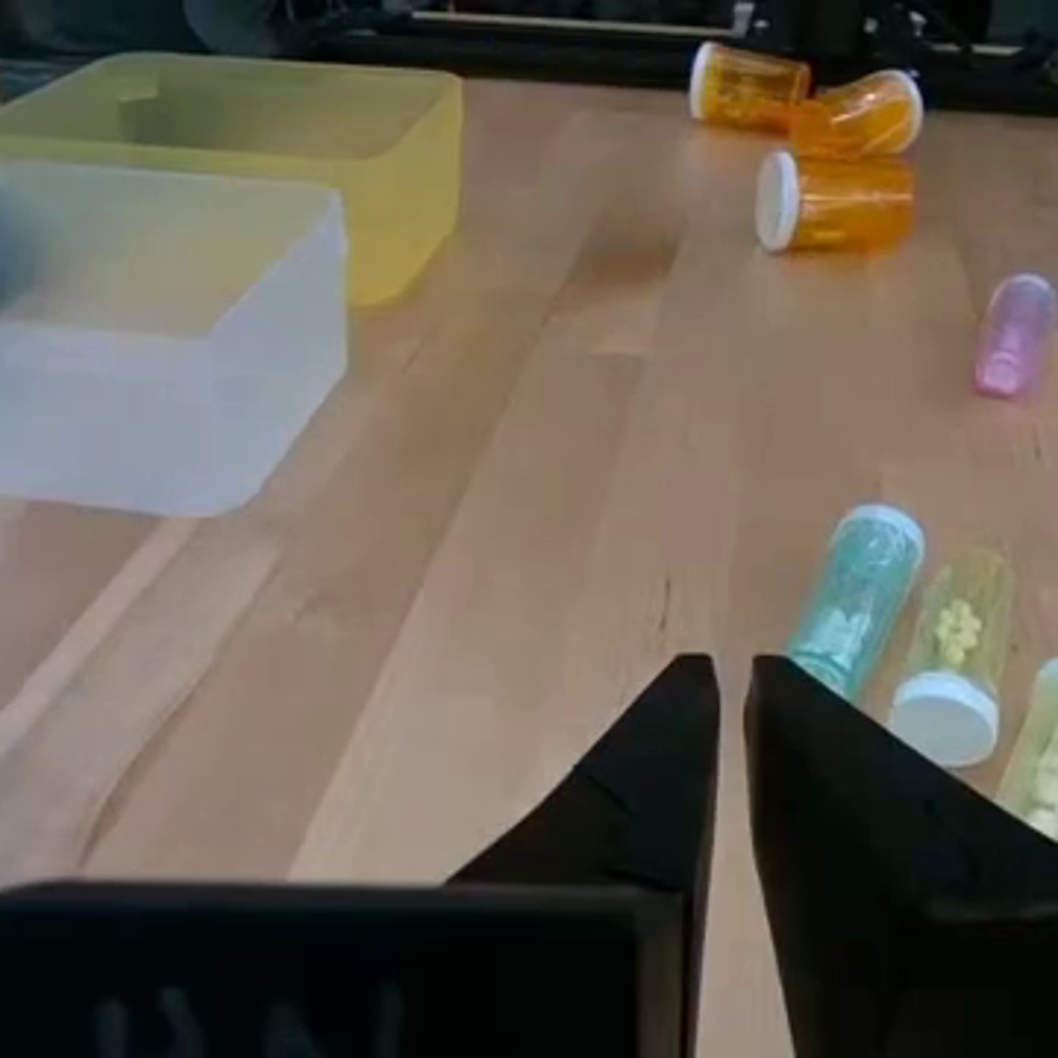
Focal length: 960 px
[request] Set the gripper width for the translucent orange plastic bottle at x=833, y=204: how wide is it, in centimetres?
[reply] Roughly 4.0 centimetres.
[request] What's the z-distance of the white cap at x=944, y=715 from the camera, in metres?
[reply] The white cap at x=944, y=715 sits about 0.240 metres away.
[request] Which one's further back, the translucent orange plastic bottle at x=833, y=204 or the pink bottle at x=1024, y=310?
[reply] It would be the translucent orange plastic bottle.
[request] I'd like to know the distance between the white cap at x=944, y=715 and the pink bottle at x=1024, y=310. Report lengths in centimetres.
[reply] Estimated: 22.4 centimetres.
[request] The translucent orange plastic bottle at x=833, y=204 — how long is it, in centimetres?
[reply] 7.8 centimetres or so.
